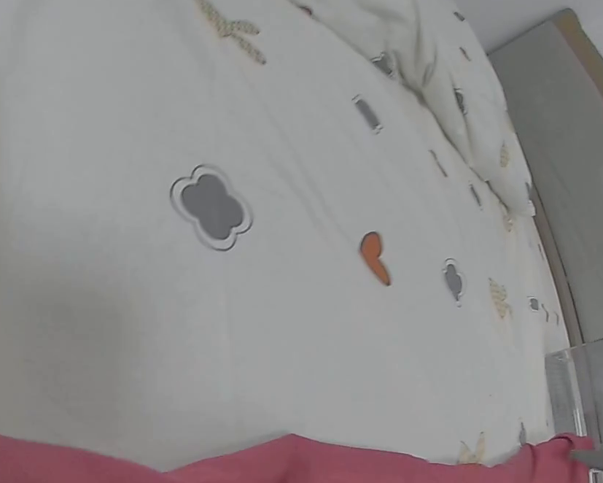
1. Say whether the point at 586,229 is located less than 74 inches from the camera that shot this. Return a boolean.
true
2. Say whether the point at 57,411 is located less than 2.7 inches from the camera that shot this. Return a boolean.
false
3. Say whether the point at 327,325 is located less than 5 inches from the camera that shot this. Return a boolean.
false
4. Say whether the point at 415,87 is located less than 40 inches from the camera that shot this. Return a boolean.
true
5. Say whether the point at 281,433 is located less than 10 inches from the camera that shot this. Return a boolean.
true
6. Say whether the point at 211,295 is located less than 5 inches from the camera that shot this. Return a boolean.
false
